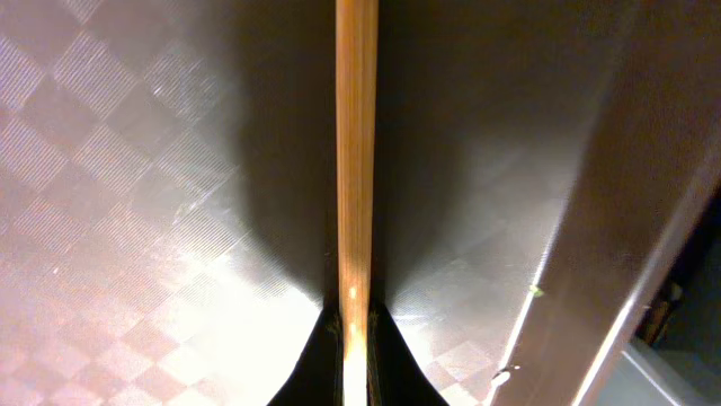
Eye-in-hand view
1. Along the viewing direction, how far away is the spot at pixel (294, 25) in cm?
6.5 centimeters.
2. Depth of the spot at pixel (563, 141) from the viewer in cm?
7.4 centimeters.
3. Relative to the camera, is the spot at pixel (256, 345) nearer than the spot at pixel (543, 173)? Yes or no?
No.
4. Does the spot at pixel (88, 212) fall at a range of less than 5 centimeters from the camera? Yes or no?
No.
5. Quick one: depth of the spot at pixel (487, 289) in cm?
9.0 centimeters.
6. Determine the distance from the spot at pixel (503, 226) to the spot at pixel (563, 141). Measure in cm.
2.2 centimeters.
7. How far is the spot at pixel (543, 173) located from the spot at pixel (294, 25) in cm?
5.8 centimeters.
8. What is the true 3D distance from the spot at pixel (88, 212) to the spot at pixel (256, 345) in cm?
5.3 centimeters.
